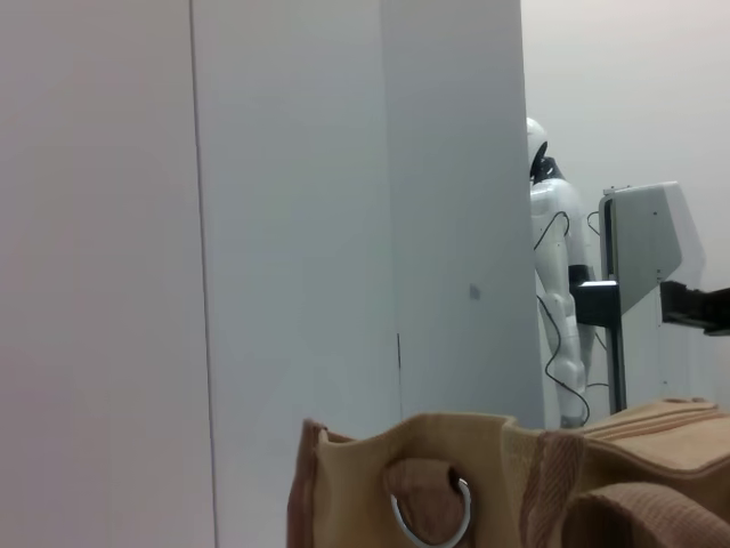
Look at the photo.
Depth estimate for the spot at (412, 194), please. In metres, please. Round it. The spot at (412, 194) has a depth from the camera of 0.98 metres.
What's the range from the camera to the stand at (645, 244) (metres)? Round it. The stand at (645, 244) lies at roughly 2.12 metres from the camera.
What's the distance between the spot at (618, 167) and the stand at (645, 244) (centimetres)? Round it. A string stretched from the spot at (618, 167) to the stand at (645, 244) would measure 108 centimetres.
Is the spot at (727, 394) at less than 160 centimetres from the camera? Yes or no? no
